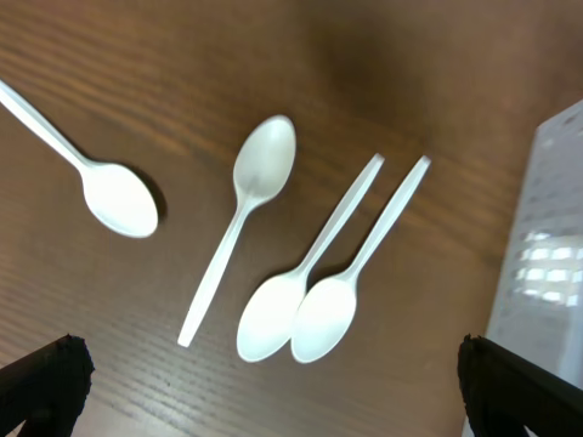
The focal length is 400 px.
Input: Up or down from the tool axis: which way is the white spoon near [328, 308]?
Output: down
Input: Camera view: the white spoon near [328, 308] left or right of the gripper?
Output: right
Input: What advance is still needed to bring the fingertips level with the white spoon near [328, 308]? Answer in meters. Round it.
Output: 0.14
